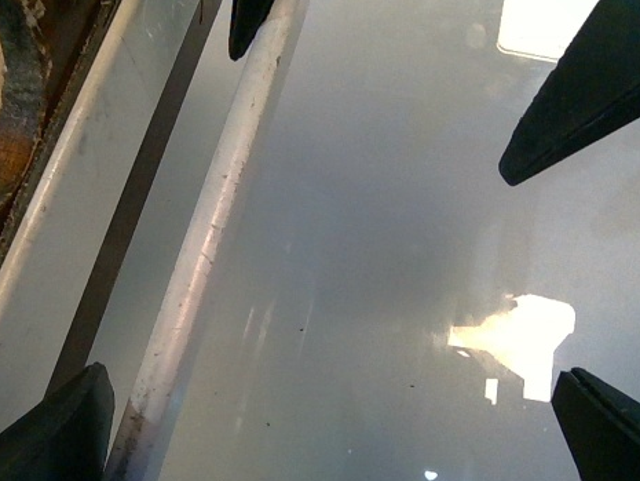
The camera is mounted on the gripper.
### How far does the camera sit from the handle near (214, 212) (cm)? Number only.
10

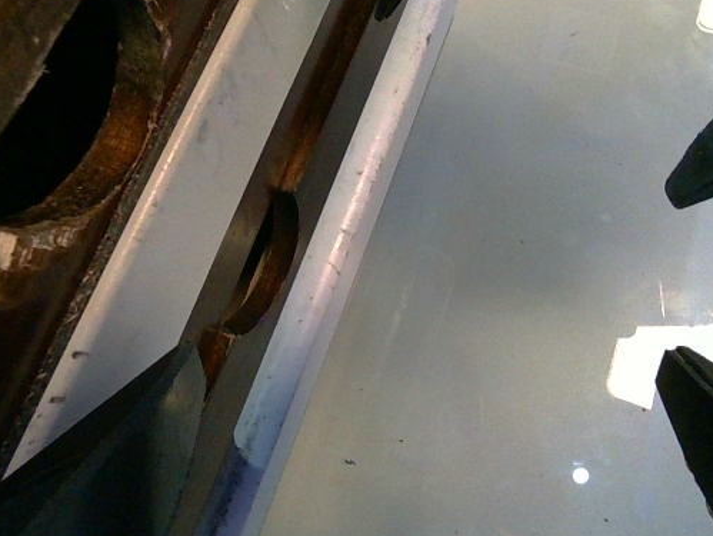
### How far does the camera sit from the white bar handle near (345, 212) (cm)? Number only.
10

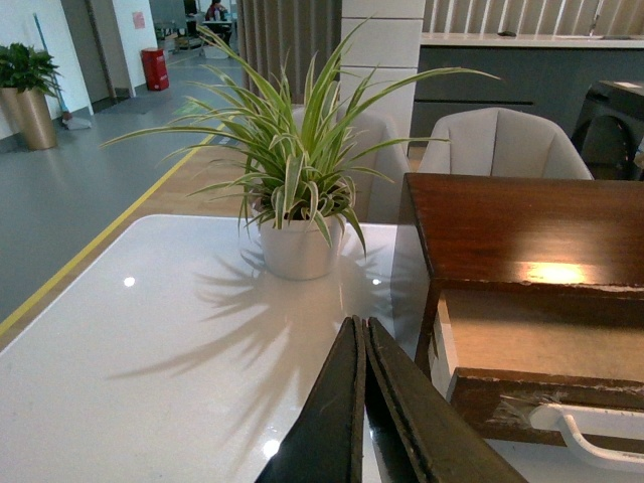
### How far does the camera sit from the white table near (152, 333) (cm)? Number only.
60

